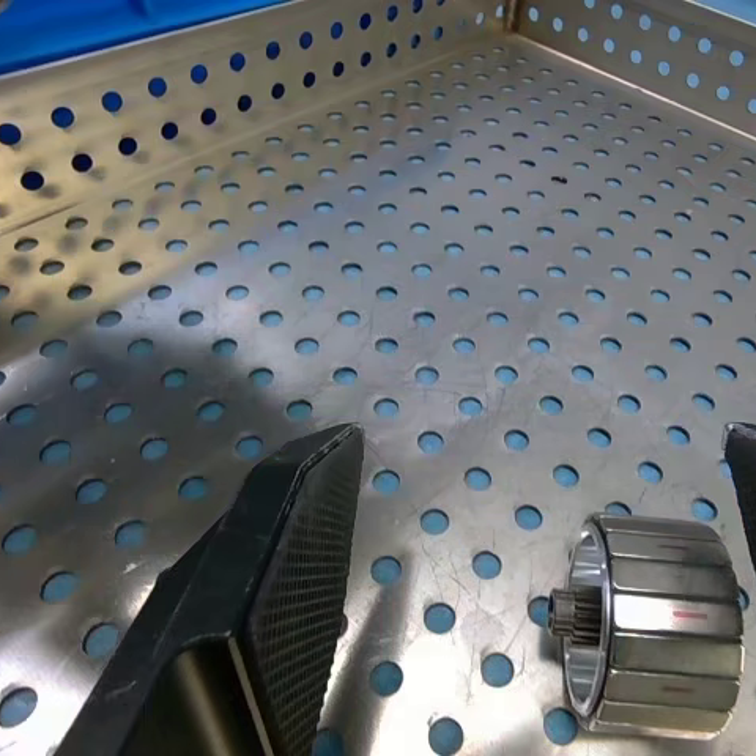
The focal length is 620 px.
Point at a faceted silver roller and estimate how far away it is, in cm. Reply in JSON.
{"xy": [646, 618], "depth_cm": 9.9}
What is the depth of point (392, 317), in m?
0.180
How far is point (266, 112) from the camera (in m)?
0.235
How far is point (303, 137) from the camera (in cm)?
23.6
